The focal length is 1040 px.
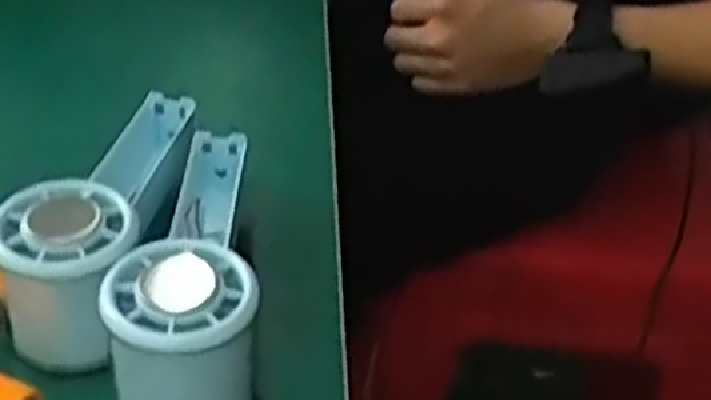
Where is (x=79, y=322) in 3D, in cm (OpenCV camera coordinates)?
(-10.7, 4.7, 40.2)

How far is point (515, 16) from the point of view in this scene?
0.724 meters

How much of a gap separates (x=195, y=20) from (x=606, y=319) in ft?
1.329

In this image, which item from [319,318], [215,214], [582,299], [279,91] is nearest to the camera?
[319,318]

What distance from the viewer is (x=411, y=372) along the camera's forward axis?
931 mm

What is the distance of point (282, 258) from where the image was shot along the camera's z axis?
48.7 centimetres

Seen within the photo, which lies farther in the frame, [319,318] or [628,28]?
[628,28]

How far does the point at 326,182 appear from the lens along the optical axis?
553mm

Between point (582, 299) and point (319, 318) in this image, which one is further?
point (582, 299)

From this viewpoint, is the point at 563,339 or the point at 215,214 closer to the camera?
the point at 215,214

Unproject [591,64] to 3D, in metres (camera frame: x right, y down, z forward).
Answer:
(0.163, -0.094, 0.717)

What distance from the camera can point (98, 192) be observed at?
422mm

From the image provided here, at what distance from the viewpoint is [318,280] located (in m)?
0.475

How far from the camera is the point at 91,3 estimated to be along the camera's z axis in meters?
0.653

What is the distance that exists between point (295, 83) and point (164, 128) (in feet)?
0.427

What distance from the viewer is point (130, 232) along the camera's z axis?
1.339ft

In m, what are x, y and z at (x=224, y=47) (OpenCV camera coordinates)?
(-0.080, -0.094, 0.634)

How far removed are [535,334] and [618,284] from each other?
92 millimetres

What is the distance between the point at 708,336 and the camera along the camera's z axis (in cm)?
81.7

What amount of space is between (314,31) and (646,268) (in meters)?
0.311

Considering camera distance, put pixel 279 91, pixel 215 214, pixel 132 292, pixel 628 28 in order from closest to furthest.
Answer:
pixel 132 292
pixel 215 214
pixel 279 91
pixel 628 28

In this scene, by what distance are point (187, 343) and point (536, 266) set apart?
1.590 feet

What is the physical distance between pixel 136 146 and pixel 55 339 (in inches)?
5.40
